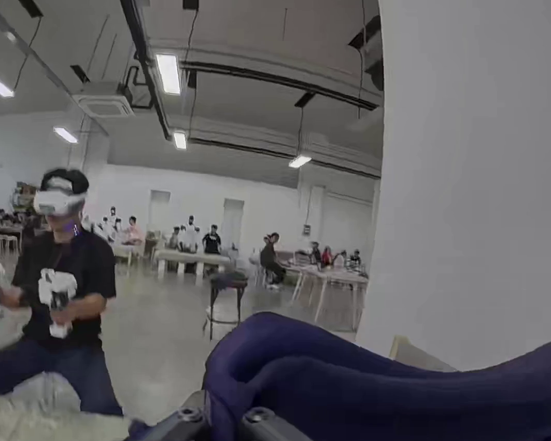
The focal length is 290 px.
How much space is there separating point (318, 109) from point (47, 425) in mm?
9397

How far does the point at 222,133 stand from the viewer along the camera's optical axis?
981.2cm

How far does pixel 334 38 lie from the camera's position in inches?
210.03

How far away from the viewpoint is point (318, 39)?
545.4 centimetres

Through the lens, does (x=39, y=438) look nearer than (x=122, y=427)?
Yes

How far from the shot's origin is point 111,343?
2340 millimetres

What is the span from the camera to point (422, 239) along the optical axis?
1.20 metres

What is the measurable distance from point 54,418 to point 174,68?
171.96 inches

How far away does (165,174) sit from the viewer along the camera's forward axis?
8.47 metres

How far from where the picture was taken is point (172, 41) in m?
5.62

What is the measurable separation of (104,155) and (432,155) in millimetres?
9102

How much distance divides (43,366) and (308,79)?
7415 millimetres

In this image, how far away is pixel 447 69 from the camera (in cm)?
111.6

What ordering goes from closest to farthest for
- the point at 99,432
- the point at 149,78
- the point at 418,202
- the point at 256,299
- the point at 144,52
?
the point at 99,432 → the point at 418,202 → the point at 144,52 → the point at 149,78 → the point at 256,299

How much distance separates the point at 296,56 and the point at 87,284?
6624 millimetres

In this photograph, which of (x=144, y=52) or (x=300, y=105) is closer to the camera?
(x=144, y=52)

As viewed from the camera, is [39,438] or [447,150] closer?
[39,438]

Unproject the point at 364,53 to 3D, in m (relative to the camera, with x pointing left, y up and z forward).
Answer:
(-1.979, 3.590, 5.633)

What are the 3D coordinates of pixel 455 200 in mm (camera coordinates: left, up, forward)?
(-710, 107, 1046)

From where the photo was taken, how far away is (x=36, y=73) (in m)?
5.80

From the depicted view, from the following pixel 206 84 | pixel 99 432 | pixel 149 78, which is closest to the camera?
pixel 99 432

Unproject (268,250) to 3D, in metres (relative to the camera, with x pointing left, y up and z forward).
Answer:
(0.171, -0.715, 7.112)

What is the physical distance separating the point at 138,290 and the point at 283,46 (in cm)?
577.1
